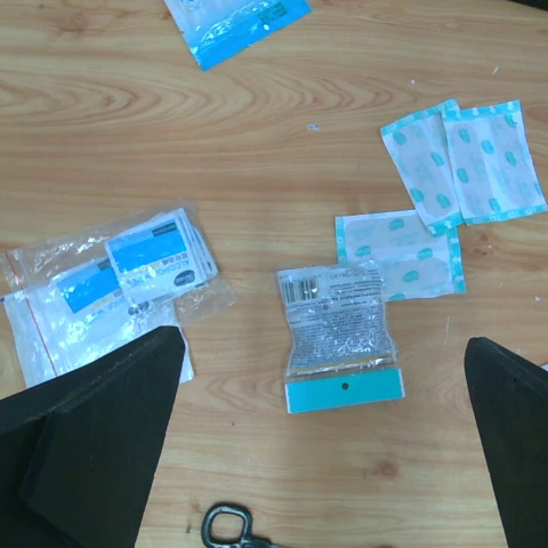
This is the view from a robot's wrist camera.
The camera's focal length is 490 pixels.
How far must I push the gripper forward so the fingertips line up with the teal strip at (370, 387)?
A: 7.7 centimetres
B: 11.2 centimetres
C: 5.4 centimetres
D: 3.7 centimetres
A
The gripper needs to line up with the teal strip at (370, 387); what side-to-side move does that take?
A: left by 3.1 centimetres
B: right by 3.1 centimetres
B
